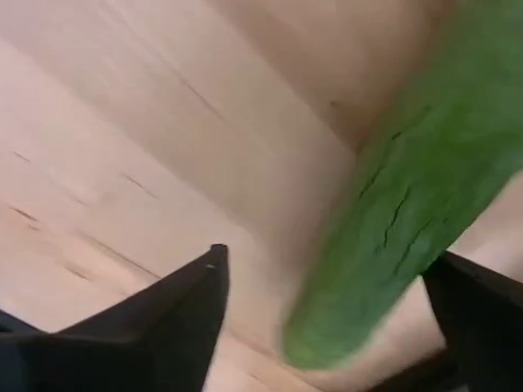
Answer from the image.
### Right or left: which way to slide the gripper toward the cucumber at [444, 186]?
Right.

